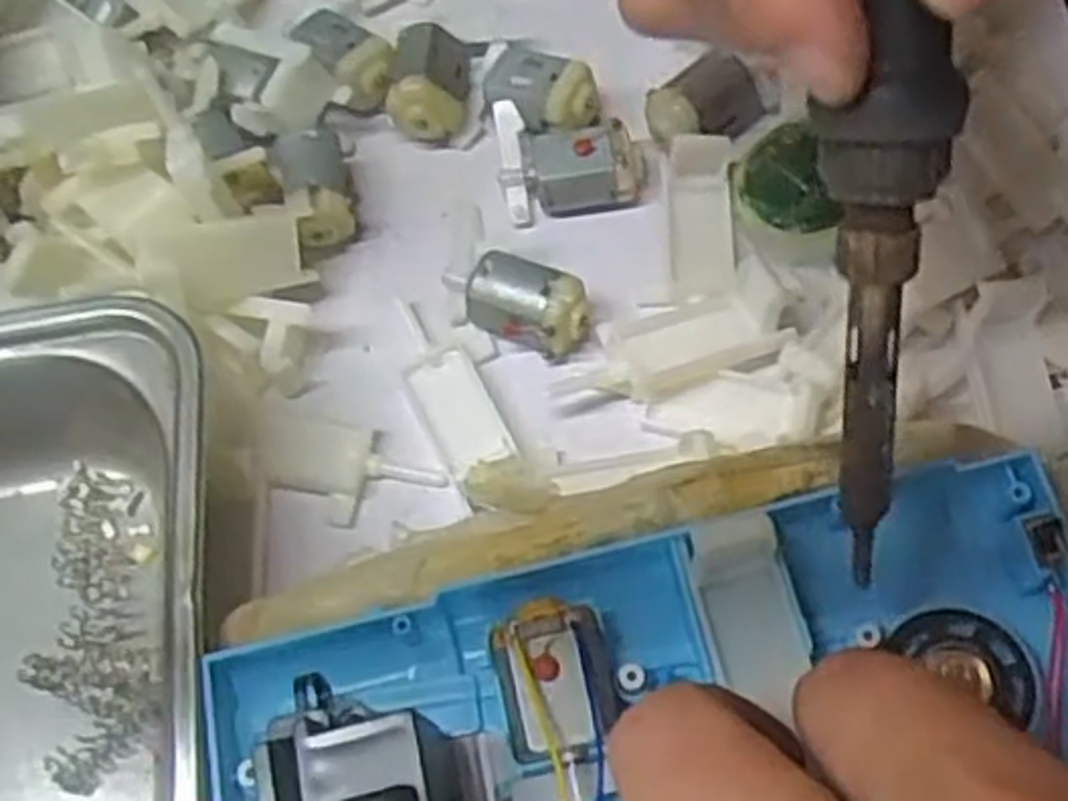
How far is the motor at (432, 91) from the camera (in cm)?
30.6
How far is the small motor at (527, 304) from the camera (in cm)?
27.9
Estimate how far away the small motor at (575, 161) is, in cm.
29.6
